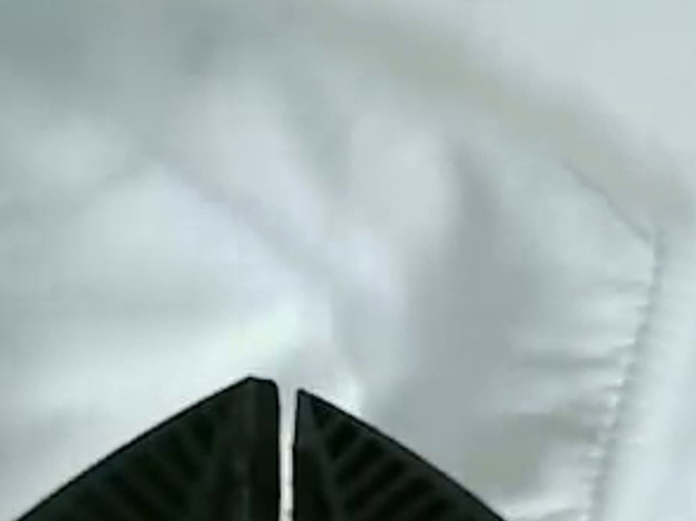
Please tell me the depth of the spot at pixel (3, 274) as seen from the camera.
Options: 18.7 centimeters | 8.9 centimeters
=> 18.7 centimeters
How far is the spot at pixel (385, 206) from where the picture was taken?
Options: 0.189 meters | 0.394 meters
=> 0.189 meters
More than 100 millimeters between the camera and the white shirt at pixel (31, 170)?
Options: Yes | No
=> Yes
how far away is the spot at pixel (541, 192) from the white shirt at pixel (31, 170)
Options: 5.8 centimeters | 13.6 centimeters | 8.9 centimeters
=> 8.9 centimeters
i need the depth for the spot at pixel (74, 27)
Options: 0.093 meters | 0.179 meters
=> 0.179 meters
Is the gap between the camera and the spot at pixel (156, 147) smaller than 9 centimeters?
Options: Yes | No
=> No
